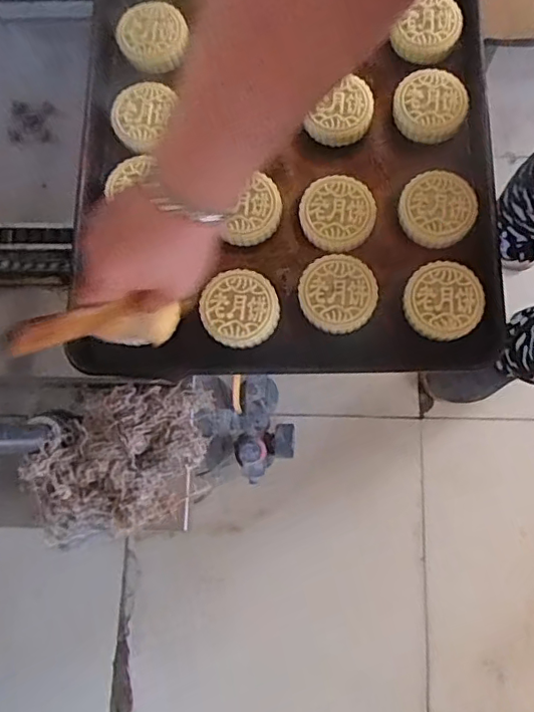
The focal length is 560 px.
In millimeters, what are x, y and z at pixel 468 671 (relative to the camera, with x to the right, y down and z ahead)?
(391, 602, 1113)

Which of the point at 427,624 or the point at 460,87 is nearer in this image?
the point at 460,87

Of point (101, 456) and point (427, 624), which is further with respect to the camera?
point (427, 624)

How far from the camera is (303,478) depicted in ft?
3.938

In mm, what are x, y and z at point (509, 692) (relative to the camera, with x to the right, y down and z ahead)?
(465, 635, 1097)

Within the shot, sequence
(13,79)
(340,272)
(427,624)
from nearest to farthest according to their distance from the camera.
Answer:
(340,272), (13,79), (427,624)

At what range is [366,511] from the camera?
1.186m

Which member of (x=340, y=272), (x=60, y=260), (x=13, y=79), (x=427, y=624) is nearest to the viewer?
(x=340, y=272)

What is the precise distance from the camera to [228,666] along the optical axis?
3.807ft

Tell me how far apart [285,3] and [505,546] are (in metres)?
1.140

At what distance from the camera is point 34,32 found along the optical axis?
64.0cm

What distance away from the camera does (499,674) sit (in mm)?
1104

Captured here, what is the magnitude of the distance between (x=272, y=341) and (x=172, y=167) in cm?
21.6

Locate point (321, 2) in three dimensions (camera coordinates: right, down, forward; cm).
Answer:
(2.9, -18.8, 28.1)

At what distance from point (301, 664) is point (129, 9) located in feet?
3.752

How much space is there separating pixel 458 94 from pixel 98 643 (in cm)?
117.2

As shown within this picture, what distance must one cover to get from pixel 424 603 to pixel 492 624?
0.135 metres

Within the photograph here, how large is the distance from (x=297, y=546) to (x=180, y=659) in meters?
0.302

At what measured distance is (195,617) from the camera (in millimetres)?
1171

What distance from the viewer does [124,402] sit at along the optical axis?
549 mm

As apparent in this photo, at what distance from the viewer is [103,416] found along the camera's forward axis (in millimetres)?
544

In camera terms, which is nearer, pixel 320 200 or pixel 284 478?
pixel 320 200

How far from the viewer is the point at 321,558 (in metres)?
1.189
